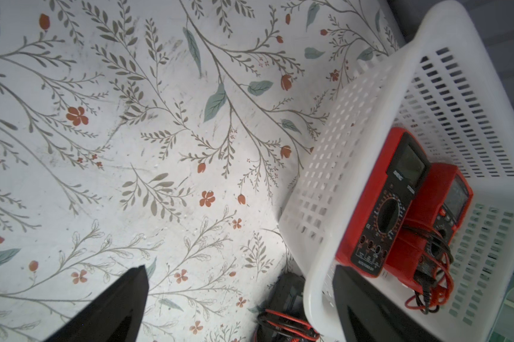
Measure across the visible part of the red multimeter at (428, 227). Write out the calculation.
True size: about 16.9 cm
Edges: (401, 281), (459, 170)
Apparent size = sqrt((459 - 401)^2 + (281 - 170)^2) = 125 px
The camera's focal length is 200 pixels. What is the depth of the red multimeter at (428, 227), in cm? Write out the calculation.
Distance = focal length * true size / apparent size = 200 * 16.9 / 125 = 27.0 cm
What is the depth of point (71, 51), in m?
0.154
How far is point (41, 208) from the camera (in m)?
0.157
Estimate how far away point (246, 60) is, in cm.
20.7
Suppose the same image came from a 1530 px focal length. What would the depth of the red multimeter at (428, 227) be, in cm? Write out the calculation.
Distance = focal length * true size / apparent size = 1530 * 16.9 / 125 = 206.9 cm
